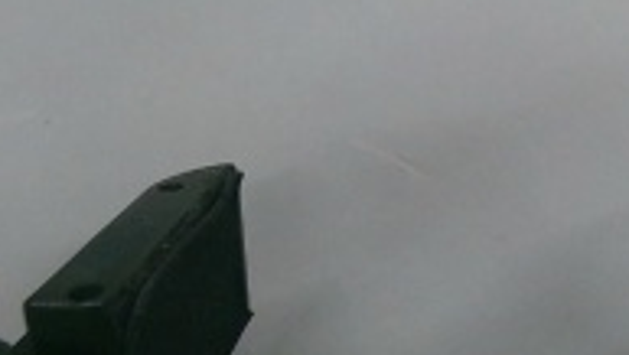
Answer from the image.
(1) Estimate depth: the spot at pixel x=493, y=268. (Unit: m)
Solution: Depth: 0.123 m.
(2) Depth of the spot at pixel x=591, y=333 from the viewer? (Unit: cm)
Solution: The spot at pixel x=591, y=333 sits about 11.7 cm away.
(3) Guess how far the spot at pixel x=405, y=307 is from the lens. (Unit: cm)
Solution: Depth: 12.1 cm.
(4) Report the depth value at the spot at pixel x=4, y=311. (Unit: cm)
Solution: Estimated at 12.6 cm.
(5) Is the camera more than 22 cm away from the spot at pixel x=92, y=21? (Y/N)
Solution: N
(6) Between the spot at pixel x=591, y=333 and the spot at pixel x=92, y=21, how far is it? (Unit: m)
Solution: Around 0.112 m, point to point.
